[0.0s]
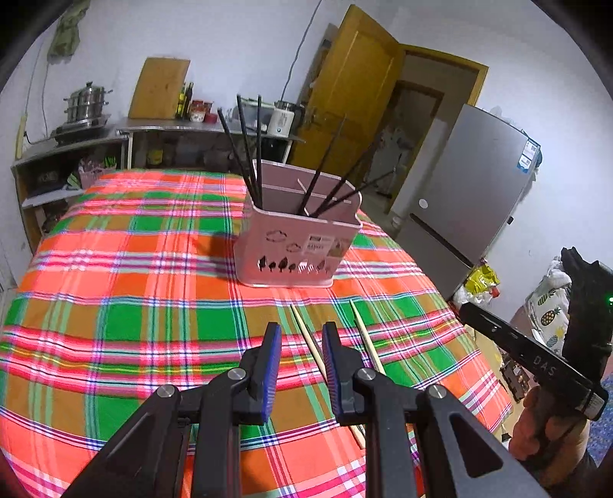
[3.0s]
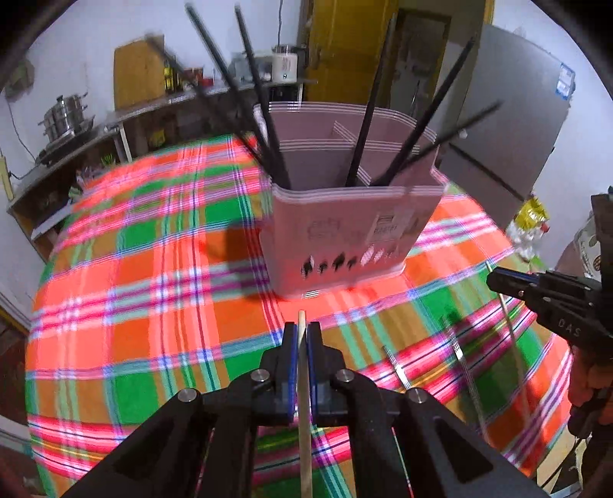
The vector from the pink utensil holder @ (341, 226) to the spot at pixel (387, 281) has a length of 0.103 m.
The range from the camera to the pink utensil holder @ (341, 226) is 0.161 m.
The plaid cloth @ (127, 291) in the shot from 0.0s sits 0.220 m from the camera.
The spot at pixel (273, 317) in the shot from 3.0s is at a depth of 0.198 m.
